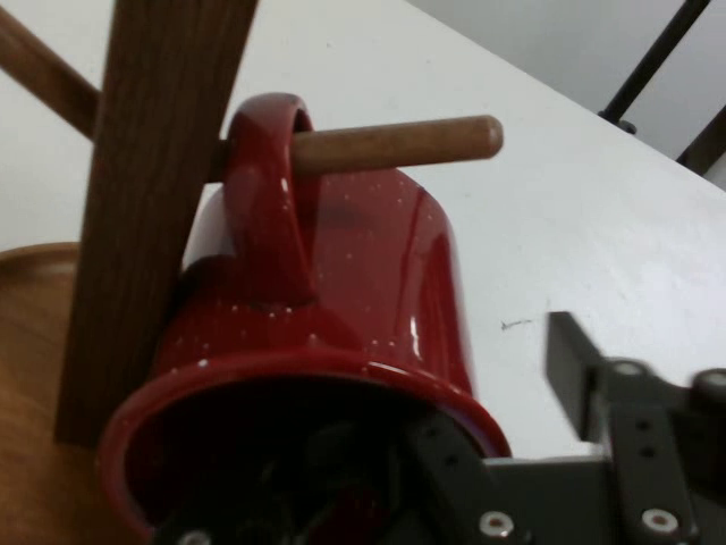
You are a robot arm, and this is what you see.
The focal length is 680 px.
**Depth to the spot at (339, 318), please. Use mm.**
It's roughly 148 mm from the lens.

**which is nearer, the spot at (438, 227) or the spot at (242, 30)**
That would be the spot at (242, 30).

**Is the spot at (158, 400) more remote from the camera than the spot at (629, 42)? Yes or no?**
No

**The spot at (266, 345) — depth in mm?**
The camera is 142 mm from the spot at (266, 345).

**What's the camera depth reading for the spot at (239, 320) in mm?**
Around 149 mm.

